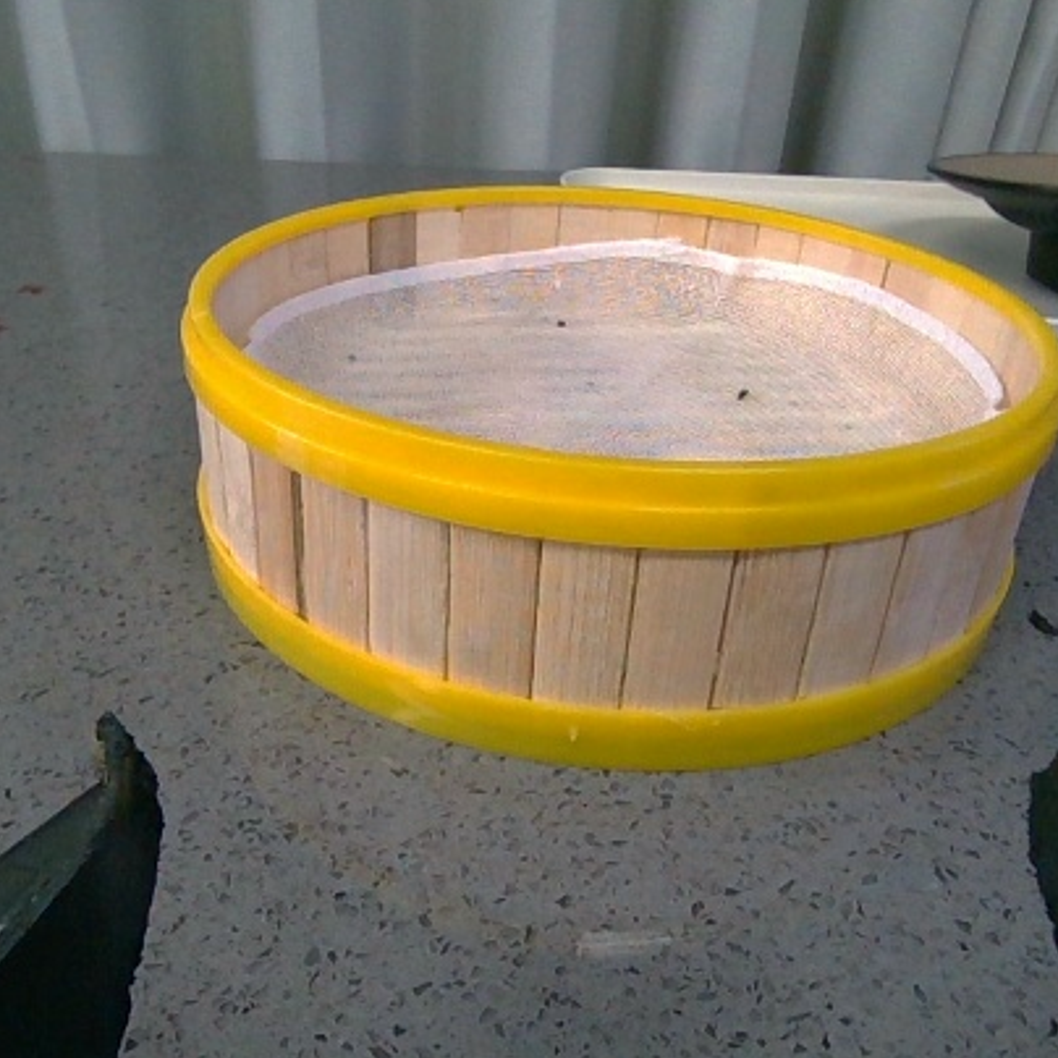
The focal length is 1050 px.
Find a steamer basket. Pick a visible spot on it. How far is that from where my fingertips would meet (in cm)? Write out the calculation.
Where the fingertips would meet: pixel (582, 803), depth ~ 10.2 cm
Steamer basket: pixel (548, 606), depth ~ 19.4 cm
Ahead = object depth - fingertip depth = 19.4 - 10.2 = 9.2 cm
Right of the fingertips ~ 0.2 cm
Down from the fingertips ~ -1.7 cm
Straight-line distance = sqrt(ahead**2 + right**2 + down**2) = sqrt(9.2**2 + 0.2**2 + (-1.7)**2) = 9.4 cm
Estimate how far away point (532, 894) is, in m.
0.183
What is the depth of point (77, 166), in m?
0.676
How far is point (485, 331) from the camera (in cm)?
34.8
